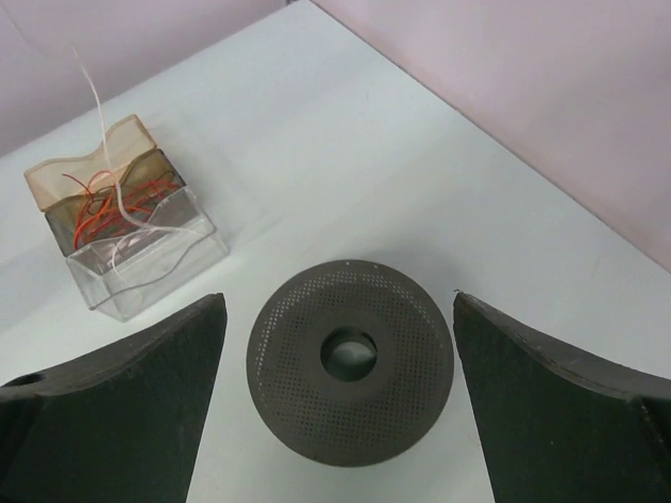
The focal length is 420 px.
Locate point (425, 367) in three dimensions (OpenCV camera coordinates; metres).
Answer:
(0.085, 0.109, 0.390)

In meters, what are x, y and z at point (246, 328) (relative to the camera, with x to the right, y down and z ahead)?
(-0.104, 0.090, 0.490)

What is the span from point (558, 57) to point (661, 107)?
0.382 feet

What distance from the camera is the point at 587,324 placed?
0.46 metres

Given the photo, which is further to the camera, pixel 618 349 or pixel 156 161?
pixel 156 161

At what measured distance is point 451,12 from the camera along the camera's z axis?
53.6cm

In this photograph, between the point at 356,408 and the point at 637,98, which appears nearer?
the point at 356,408

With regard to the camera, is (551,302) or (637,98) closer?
(637,98)

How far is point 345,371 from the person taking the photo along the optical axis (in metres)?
0.42

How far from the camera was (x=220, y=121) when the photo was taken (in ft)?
2.13

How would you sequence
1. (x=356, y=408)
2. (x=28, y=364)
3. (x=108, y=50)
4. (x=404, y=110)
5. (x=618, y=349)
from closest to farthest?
1. (x=356, y=408)
2. (x=618, y=349)
3. (x=28, y=364)
4. (x=404, y=110)
5. (x=108, y=50)

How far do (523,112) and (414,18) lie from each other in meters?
0.21

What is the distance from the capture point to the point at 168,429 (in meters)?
0.10

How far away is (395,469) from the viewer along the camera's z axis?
0.41 m

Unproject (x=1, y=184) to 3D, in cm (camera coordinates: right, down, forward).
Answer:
(-49.8, -10.0, 62.5)

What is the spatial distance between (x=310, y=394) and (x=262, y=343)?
7.0 cm

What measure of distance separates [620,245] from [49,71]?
85.5cm

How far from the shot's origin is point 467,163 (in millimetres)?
576

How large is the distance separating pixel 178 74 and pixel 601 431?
0.79 m

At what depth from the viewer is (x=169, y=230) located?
0.55 metres

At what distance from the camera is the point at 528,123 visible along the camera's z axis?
0.54m

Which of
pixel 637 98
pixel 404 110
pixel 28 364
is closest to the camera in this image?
pixel 637 98

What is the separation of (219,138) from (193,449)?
579mm
